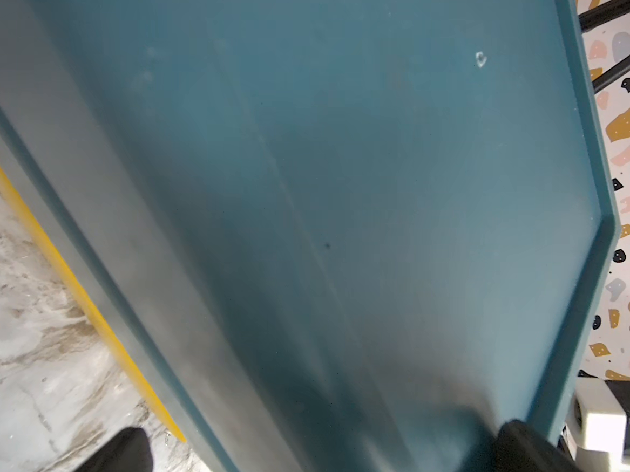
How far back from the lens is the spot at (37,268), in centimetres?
20.8 centimetres.

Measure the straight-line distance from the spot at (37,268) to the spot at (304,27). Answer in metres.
0.216 metres.

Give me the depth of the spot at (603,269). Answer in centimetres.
15.5 centimetres.

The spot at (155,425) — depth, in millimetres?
240 millimetres.

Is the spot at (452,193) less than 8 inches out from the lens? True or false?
True.

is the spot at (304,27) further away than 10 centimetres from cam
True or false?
False.

